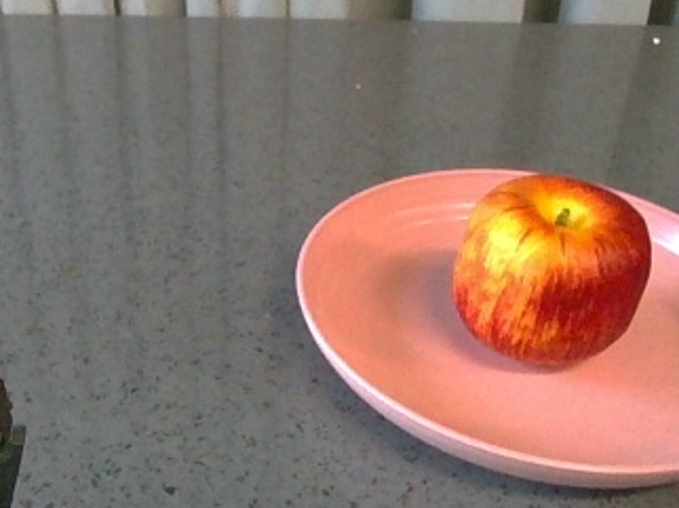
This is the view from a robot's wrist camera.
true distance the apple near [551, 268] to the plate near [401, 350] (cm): 7
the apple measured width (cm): 7
